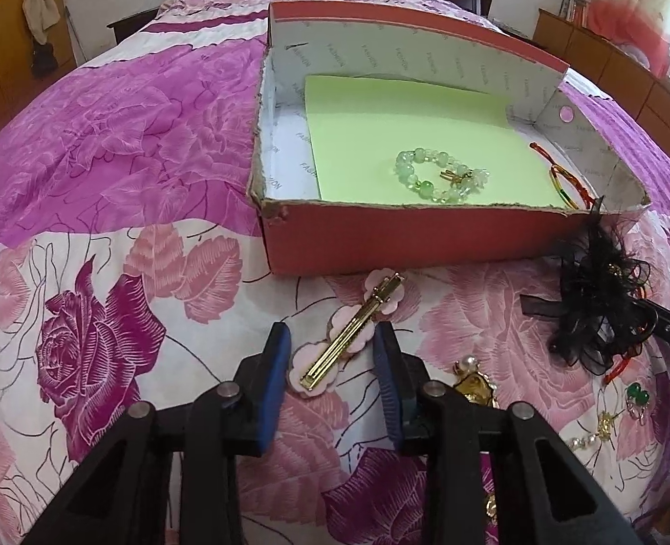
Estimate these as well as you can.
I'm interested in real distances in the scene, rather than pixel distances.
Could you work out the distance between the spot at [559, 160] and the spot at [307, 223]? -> About 26.2 cm.
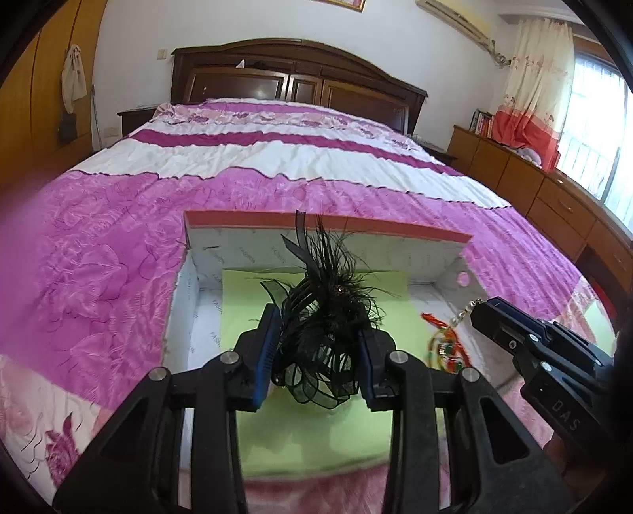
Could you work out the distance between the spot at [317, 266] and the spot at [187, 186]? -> About 34.0 cm.
